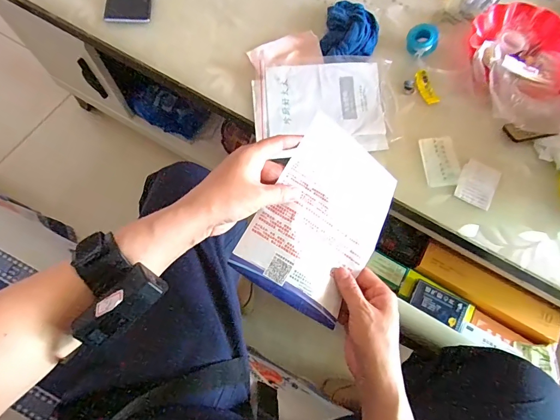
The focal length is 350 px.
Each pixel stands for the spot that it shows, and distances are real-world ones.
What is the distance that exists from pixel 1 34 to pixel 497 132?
1800 millimetres

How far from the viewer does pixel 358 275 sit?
38.7cm

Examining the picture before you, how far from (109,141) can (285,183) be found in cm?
100.1

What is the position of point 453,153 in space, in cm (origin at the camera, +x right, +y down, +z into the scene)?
(28.1, -9.2, 54.9)

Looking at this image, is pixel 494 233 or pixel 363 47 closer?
pixel 494 233

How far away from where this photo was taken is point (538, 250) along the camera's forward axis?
498 millimetres

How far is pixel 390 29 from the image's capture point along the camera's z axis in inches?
25.59

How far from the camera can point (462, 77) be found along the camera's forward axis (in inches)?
23.30

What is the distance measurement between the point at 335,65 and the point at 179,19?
0.294m

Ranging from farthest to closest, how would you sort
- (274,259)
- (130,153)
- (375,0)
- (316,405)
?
(130,153), (375,0), (316,405), (274,259)

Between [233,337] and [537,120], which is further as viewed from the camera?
[537,120]

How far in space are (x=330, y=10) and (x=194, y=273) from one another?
531 millimetres

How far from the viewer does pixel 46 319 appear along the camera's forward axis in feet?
0.910

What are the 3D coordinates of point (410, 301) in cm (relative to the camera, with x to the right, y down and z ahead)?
(23.7, 16.7, 62.3)

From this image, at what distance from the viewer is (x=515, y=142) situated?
1.827ft

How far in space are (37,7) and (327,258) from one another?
2.260 ft

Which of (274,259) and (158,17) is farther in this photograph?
(158,17)

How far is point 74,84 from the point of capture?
1.029m

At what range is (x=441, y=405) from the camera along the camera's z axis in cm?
49.3

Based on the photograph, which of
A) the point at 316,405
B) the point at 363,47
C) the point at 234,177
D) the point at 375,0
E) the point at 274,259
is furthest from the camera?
the point at 375,0

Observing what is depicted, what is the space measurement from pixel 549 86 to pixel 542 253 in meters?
0.274

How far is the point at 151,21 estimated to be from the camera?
0.631 meters

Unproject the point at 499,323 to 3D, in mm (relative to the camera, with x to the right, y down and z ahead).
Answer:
(418, 216, 644)
